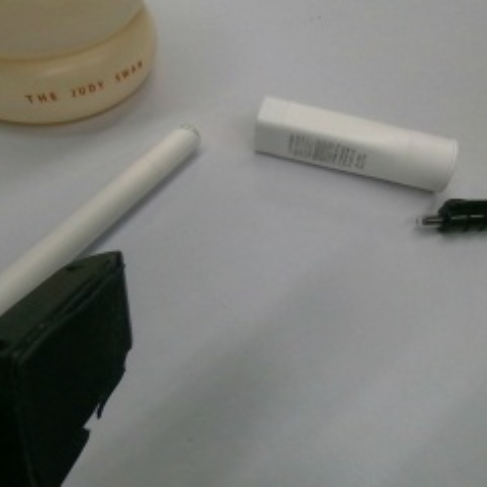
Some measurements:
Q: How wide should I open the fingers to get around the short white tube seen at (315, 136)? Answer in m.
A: roughly 0.023 m
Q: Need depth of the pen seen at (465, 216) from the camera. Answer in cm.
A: roughly 18.8 cm
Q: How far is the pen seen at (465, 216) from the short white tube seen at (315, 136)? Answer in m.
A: roughly 0.073 m
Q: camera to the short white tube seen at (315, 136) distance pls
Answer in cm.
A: roughly 19.2 cm
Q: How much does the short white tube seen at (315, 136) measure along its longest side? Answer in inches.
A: roughly 3.5 in
